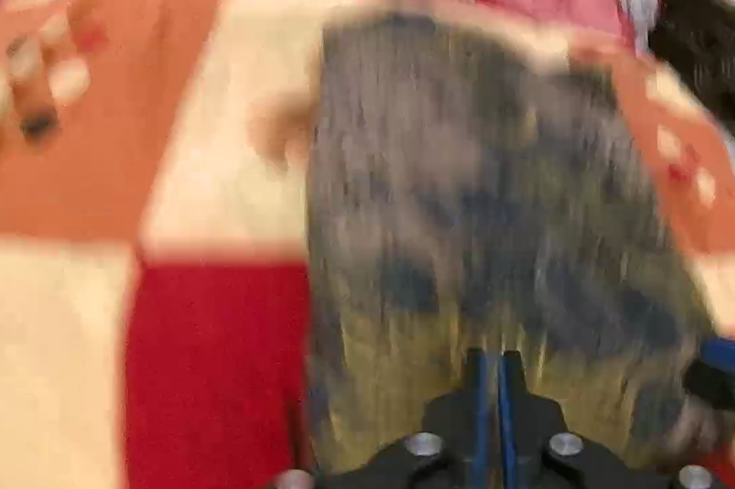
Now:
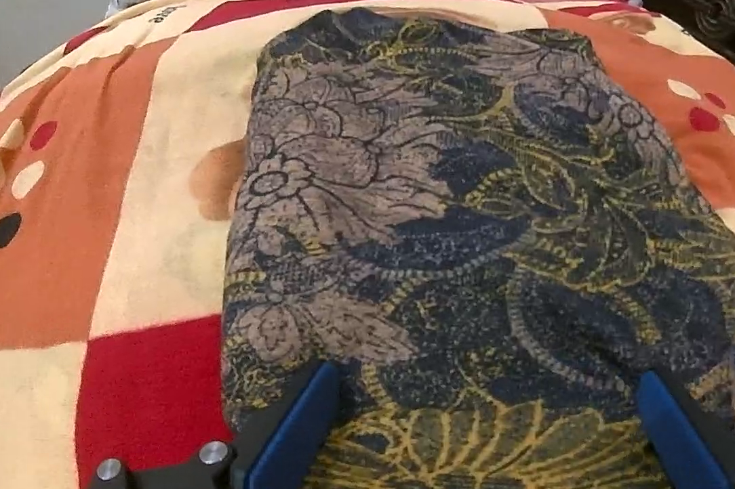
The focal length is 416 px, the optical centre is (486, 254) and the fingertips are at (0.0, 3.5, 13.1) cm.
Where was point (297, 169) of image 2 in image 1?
[360, 148]
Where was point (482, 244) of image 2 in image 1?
[500, 236]
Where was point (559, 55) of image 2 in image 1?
[576, 94]
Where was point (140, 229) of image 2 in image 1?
[193, 159]
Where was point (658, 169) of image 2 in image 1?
[638, 204]
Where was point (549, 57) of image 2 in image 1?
[571, 95]
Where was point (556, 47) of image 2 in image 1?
[573, 85]
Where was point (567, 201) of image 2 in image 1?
[567, 215]
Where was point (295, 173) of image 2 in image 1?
[359, 151]
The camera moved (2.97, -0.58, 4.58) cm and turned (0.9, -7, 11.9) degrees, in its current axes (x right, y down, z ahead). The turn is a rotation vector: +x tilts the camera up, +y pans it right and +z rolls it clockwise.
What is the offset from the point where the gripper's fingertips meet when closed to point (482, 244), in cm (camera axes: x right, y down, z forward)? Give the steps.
Match in image 1: (500, 236)
Lens distortion: small
Corrected for the turn = (500, 236) rotated by (-0.9, 7, -11.9) degrees = (548, 235)
Shift in x = 548 - 482 = 66 px
Pixels from centre = 548 - 486 = 62 px
Depth = (focal length * move right - pixels from centre * move ahead) / shift = (416 * 2.97 - 62 * 4.58) / 66 = (1235.52 - 283.96) / 66 = 951.56 / 66 = 14.4 cm
Right of the camera = (x - centre x) * depth / focal length = (482 - 486) * 14.4 / 416 = -0.1 cm
Down from the camera = (y - centre y) * depth / focal length = (244 - 254) * 14.4 / 416 = -0.3 cm
From the fingertips = (right, down, depth) - fingertips = (-0.1, -0.3, 14.4) - (0.0, 3.5, 13.1) = (-0.1, -3.8, 1.3) cm
If I closed now, would that point be between the fingertips? no
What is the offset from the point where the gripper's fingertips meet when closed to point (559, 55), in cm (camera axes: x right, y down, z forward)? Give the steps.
Match in image 1: (576, 94)
Lens distortion: significant, but it mostly cancels in the depth
Corrected for the turn = (576, 94) rotated by (-0.9, 7, -11.9) degrees = (594, 76)
Shift in x = 594 - 559 = 35 px
Pixels from centre = 594 - 486 = 108 px
Depth = (focal length * move right - pixels from centre * move ahead) / shift = (416 * 2.97 - 108 * 4.58) / 35 = (1235.52 - 494.64) / 35 = 740.88 / 35 = 21.2 cm
Right of the camera: about 4.1 cm
Down from the camera: about -11.2 cm
From the fingertips = (right, down, depth) - fingertips = (4.1, -11.2, 21.2) - (0.0, 3.5, 13.1) = (4.1, -14.7, 8.1) cm
If I closed now, would that point be between the fingertips? no
